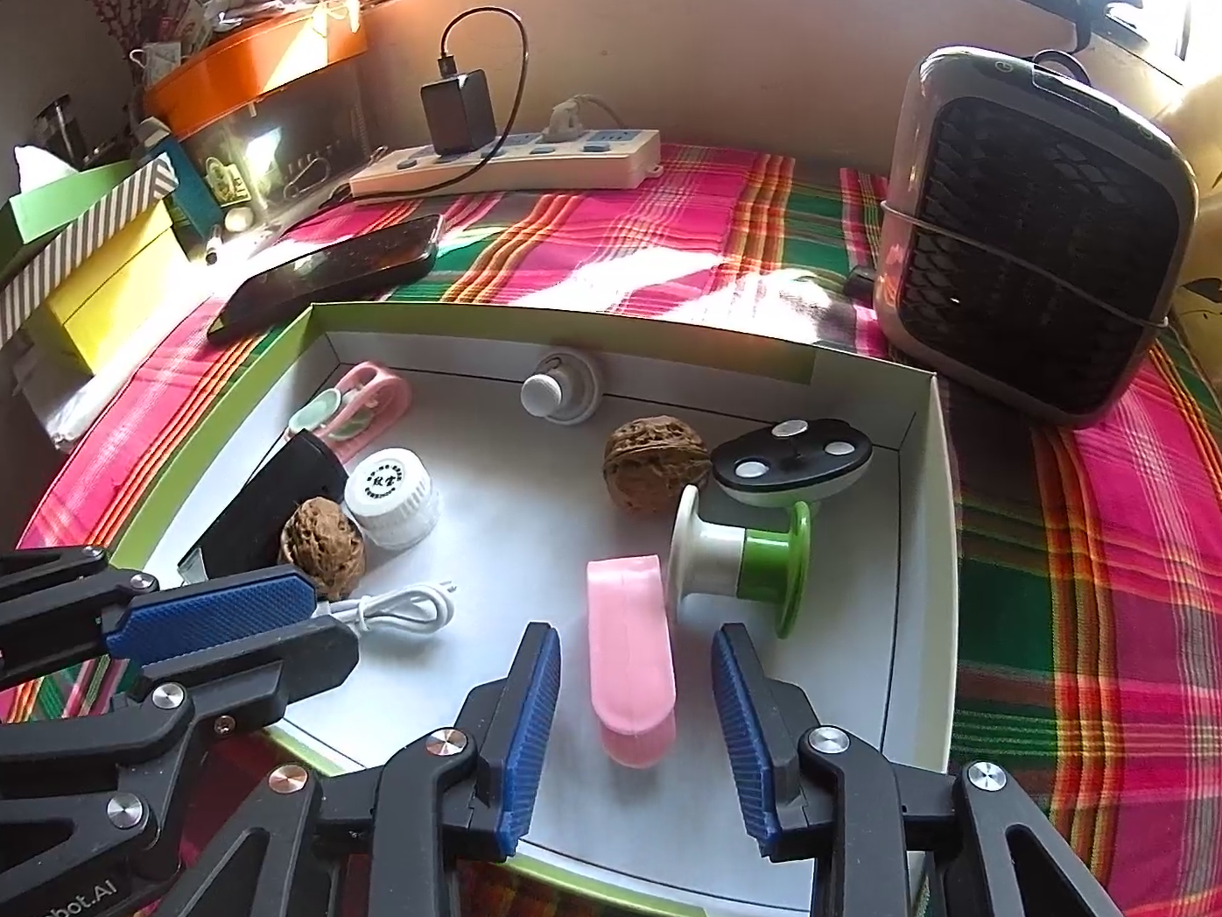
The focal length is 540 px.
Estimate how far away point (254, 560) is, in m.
0.135
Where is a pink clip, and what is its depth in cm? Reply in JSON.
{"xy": [631, 648], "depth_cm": 11.1}
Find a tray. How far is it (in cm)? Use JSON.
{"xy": [929, 582], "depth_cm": 11.6}
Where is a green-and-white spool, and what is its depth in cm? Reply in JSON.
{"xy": [740, 560], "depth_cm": 12.0}
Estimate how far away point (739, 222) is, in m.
0.280
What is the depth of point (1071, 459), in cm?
16.2
